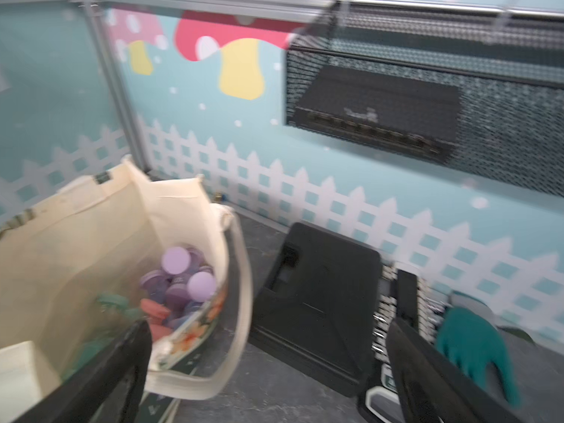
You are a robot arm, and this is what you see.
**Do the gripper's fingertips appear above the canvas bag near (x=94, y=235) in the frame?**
no

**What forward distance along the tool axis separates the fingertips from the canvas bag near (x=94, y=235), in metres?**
0.21

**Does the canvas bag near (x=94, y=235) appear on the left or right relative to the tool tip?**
left

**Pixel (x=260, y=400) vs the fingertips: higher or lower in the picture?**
lower

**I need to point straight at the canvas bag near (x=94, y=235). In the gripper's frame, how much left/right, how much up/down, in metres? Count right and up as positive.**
-0.23, -0.10

